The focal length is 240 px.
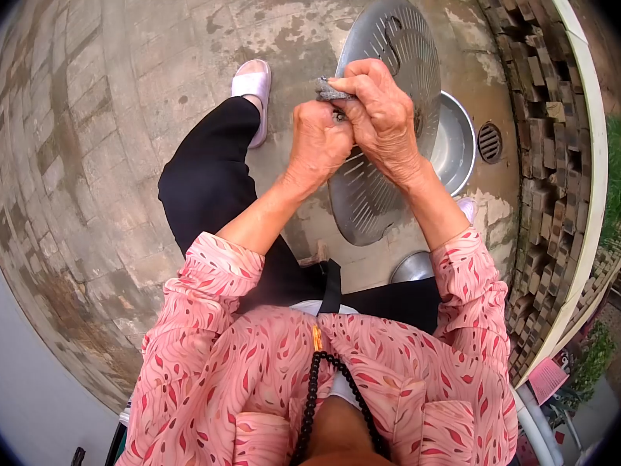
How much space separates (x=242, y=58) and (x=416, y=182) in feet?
1.890

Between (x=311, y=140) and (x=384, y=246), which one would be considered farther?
(x=384, y=246)

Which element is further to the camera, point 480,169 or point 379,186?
point 480,169

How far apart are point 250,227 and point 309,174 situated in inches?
3.15

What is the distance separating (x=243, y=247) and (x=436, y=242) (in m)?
0.216

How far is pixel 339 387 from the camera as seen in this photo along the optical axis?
186 mm

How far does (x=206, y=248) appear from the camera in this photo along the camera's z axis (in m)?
0.236

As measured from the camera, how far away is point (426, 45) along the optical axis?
0.309 metres

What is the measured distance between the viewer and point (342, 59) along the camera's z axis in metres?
0.197

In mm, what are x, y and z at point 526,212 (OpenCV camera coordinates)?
(933, -83, 709)

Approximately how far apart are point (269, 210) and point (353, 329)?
171 millimetres

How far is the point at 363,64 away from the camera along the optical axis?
177 mm

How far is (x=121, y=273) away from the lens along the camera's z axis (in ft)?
2.396

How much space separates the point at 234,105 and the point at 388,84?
0.365 metres

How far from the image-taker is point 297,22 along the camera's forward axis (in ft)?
1.522

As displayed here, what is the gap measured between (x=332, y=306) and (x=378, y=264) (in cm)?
45.8

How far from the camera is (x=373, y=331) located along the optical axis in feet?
0.858

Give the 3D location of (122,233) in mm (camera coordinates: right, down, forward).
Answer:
(-671, 4, 662)

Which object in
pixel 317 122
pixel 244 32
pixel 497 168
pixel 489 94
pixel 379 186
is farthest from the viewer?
pixel 497 168

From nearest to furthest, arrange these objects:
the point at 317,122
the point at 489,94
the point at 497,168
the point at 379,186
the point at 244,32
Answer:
the point at 317,122
the point at 379,186
the point at 244,32
the point at 489,94
the point at 497,168

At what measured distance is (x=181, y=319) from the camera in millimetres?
199

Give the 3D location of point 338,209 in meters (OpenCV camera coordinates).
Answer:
(0.037, -0.030, 0.314)
